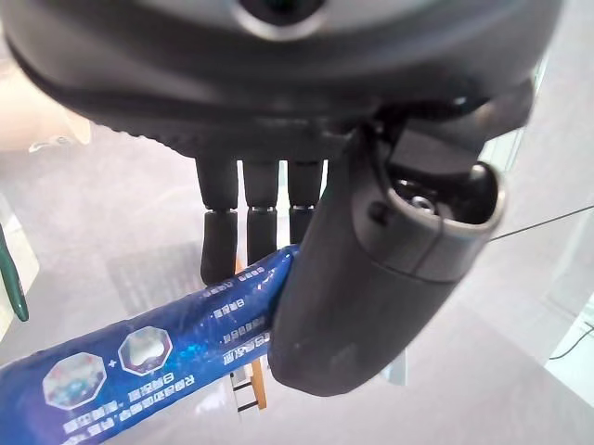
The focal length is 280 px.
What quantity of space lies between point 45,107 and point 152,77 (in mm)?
272

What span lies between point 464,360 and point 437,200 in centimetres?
105.5

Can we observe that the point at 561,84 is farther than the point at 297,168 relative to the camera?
Yes

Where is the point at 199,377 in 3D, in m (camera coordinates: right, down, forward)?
(-0.030, 0.045, 0.086)

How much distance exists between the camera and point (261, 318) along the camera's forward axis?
0.312ft

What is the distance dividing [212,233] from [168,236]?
287 mm

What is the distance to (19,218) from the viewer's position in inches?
12.12

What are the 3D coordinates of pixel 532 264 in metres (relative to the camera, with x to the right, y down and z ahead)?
(0.669, 0.097, 0.804)

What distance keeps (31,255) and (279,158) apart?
15.64 inches

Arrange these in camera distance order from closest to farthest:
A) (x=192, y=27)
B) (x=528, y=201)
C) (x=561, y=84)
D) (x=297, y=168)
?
(x=192, y=27) < (x=297, y=168) < (x=561, y=84) < (x=528, y=201)

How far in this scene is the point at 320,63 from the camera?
42 millimetres

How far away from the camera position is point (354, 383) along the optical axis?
3.22 inches

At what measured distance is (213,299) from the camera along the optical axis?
0.092 metres

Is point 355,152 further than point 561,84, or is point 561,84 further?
point 561,84

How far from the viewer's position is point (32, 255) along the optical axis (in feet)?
1.078

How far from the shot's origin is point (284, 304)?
0.084 m

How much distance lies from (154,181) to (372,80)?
36.3 cm

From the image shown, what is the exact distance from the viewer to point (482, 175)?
0.061m

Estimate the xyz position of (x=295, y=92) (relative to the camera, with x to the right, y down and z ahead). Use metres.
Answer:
(0.000, -0.022, 0.046)

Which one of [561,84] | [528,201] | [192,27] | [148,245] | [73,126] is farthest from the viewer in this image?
[528,201]

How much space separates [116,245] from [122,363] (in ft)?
1.138

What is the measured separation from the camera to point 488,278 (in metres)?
0.732

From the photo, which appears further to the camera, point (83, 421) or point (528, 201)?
point (528, 201)
